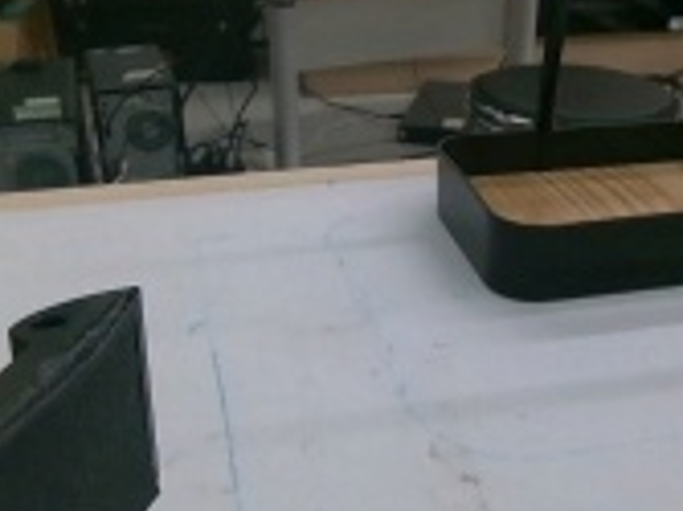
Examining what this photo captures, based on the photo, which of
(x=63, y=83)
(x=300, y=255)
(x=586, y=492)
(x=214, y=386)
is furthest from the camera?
(x=63, y=83)

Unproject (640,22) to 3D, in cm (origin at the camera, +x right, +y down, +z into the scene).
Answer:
(95.6, -74.4, 280.9)

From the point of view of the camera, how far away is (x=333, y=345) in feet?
0.992

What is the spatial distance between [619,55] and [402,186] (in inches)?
103.62

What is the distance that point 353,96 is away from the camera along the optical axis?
9.000ft

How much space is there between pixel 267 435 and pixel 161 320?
0.079 metres

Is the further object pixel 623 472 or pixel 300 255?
pixel 300 255

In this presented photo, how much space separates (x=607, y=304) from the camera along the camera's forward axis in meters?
0.320

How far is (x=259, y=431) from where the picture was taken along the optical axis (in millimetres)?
262

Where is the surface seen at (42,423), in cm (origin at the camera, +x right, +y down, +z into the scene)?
(-2.5, 1.4, 7.5)

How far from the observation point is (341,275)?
1.132 ft

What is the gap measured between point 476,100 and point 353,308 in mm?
1026

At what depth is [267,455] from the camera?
252 millimetres

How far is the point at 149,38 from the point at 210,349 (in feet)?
8.591

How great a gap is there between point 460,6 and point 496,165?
171.0 cm

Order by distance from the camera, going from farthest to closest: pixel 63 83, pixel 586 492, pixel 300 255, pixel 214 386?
pixel 63 83, pixel 300 255, pixel 214 386, pixel 586 492

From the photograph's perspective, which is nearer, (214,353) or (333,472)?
(333,472)

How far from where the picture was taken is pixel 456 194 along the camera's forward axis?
356mm

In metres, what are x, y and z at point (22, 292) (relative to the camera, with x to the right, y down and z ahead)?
(-0.119, 0.014, 0.342)

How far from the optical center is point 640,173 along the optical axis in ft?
1.322

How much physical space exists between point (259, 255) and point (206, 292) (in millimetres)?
34

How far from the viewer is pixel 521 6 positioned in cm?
202.9
